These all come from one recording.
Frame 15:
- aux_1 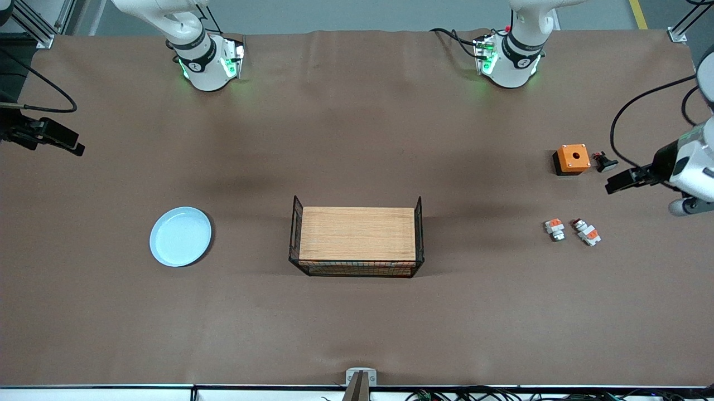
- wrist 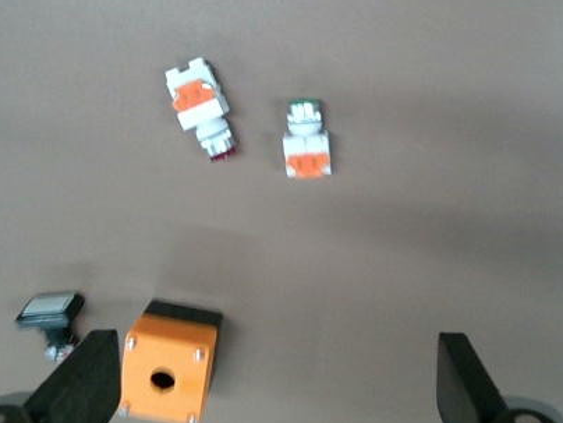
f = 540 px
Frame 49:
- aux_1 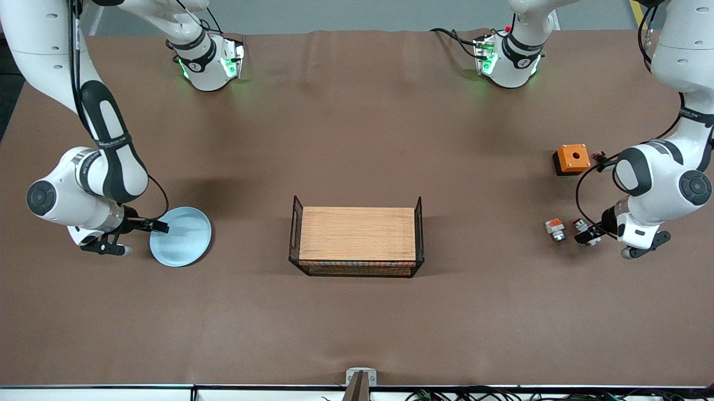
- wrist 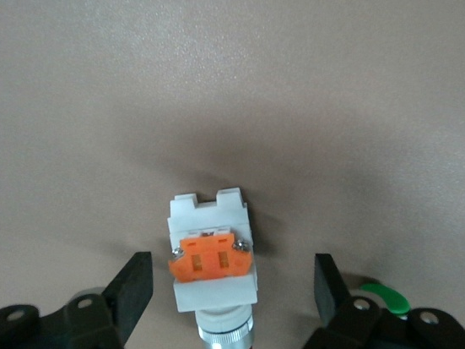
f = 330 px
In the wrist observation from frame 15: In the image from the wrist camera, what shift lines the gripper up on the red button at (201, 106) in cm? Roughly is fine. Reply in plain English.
Go 8 centimeters left and 8 centimeters up.
